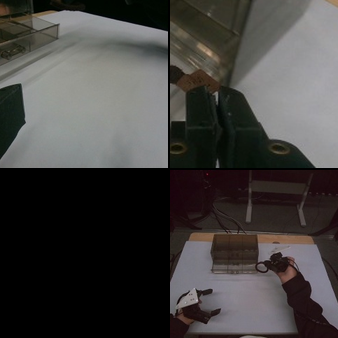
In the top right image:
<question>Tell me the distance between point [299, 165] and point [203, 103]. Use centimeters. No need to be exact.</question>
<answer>That's roughly 4 cm.</answer>
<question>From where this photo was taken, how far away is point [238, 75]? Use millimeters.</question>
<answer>Its depth is about 216 mm.</answer>
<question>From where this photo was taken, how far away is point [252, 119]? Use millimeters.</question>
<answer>Roughly 83 mm from the viewpoint.</answer>
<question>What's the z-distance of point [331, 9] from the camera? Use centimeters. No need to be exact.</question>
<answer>It's roughly 30 cm from the lens.</answer>
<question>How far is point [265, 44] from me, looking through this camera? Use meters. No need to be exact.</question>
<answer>Approximately 0.23 m.</answer>
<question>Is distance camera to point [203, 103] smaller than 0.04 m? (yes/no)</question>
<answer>no</answer>
